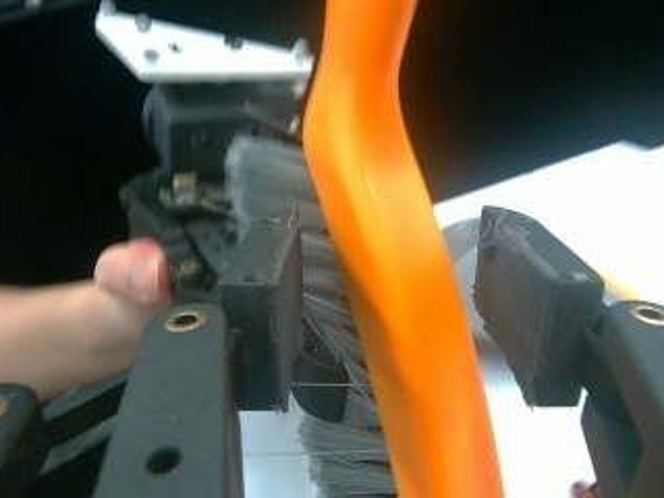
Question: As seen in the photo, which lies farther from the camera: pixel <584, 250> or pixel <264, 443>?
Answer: Looks like pixel <584, 250>.

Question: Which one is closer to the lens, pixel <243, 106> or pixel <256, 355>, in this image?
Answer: pixel <256, 355>

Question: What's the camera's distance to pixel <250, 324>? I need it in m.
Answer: It's roughly 0.075 m from the lens.

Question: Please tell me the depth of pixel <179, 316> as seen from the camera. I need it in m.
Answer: Estimated at 0.073 m.

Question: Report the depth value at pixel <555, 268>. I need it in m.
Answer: Roughly 0.073 m from the viewpoint.

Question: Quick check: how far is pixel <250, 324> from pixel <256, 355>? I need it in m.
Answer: I'd say 0.006 m.

